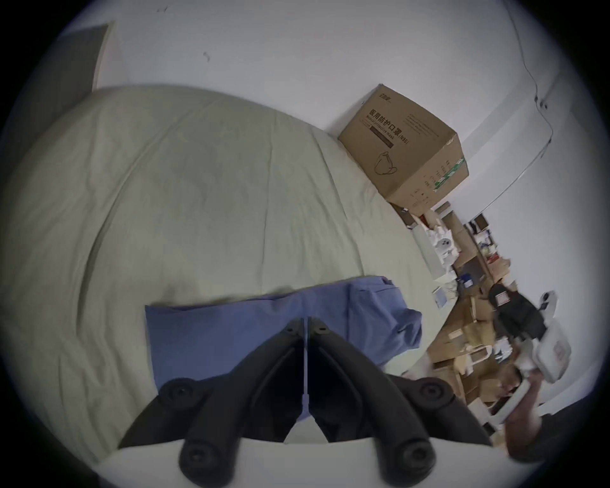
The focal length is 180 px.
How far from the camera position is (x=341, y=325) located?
10.27 inches

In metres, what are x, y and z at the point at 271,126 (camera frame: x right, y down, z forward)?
(-0.131, -0.453, 0.590)

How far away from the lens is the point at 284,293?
25.1 cm

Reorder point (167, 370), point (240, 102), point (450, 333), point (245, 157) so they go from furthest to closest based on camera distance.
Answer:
point (450, 333) > point (240, 102) > point (245, 157) > point (167, 370)

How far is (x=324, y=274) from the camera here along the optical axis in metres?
0.312

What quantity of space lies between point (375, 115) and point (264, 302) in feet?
3.729

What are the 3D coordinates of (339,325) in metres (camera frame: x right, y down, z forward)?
(0.053, 0.125, 0.260)

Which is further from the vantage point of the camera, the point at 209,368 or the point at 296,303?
the point at 296,303

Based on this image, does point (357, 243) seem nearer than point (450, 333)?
Yes

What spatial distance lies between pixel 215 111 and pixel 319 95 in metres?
0.635

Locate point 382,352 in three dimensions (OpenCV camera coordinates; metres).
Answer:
(0.131, 0.183, 0.253)

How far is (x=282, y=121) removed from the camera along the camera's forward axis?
710 millimetres

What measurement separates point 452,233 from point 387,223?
4.273ft

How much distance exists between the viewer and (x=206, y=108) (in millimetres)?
442

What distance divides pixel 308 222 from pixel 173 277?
0.870 ft

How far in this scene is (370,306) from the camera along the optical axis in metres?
0.289

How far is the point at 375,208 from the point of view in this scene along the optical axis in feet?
2.117

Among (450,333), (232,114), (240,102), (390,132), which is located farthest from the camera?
(450,333)

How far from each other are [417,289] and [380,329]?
0.325 metres

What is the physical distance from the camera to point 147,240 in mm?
177

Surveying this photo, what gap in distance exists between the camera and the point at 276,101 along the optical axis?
2.487 feet

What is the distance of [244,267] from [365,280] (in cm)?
23.1

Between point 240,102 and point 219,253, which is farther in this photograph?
point 240,102
